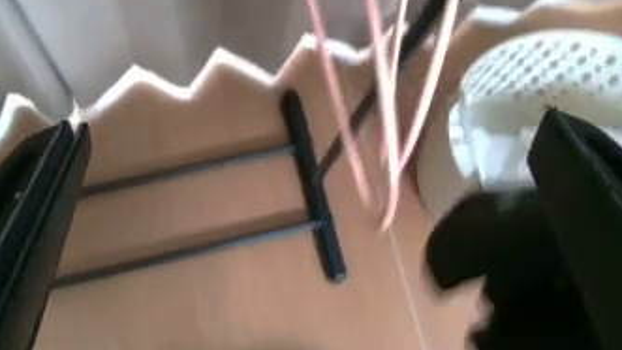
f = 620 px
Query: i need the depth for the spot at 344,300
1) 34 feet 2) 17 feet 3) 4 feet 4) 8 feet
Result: 3
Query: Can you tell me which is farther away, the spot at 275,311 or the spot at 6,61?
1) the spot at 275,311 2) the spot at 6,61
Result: 1
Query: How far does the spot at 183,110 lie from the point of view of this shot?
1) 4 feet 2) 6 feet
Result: 1
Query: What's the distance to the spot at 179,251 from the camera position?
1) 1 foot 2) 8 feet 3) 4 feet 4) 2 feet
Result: 3
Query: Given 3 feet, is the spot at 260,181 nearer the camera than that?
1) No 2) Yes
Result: 1
